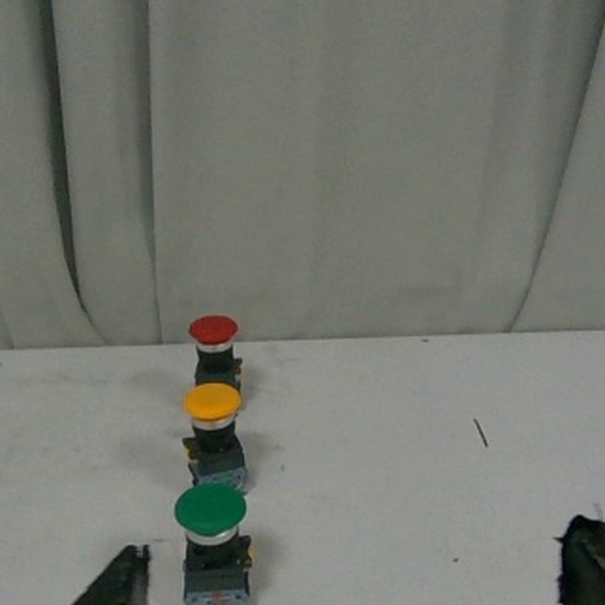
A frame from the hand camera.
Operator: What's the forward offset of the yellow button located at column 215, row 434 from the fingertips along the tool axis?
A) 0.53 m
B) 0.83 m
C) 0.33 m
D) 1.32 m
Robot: C) 0.33 m
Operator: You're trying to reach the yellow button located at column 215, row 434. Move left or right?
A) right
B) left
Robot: B) left
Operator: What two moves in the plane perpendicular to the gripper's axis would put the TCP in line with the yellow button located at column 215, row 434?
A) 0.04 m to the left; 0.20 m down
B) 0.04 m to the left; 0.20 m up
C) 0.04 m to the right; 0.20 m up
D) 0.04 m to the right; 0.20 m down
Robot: A) 0.04 m to the left; 0.20 m down
